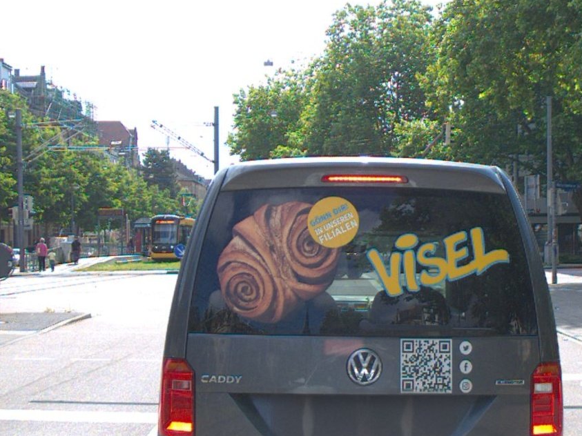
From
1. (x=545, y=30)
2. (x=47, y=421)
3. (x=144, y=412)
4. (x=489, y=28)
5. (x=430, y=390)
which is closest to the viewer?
(x=430, y=390)

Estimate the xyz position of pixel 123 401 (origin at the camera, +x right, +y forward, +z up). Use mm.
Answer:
(-1532, 10310, -1610)

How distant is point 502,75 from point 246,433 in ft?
106

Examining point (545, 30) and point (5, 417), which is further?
point (545, 30)

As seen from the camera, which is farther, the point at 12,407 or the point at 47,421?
the point at 12,407

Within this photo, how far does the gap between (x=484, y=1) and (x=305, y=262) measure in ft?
98.2

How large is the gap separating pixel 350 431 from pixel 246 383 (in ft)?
1.41

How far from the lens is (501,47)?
128 feet

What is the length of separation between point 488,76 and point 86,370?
2573 centimetres

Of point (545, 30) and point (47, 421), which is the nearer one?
point (47, 421)

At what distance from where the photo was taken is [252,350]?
419cm

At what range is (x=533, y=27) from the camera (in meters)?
34.5

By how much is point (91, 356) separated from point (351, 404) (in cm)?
1045

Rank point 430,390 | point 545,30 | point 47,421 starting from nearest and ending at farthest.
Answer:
point 430,390
point 47,421
point 545,30

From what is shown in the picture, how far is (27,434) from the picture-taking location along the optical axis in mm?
8743

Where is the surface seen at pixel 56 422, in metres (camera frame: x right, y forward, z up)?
(-1.90, 9.16, -1.59)

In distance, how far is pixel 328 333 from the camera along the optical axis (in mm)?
4090

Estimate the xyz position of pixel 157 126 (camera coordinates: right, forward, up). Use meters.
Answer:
(-6.67, 56.52, 4.39)

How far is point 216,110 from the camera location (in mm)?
56794

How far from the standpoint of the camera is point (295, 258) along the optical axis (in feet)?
14.0

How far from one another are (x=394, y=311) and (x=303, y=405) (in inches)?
91.6

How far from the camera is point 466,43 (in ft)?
121

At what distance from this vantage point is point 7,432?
8.69m
